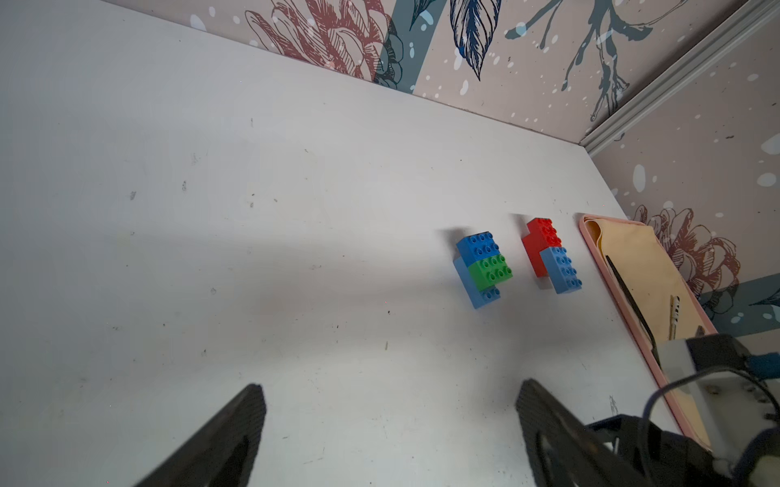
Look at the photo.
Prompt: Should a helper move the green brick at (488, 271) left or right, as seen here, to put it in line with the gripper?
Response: left

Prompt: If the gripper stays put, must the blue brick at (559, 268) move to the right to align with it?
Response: No

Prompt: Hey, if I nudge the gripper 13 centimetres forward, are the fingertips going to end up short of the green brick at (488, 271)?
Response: Yes

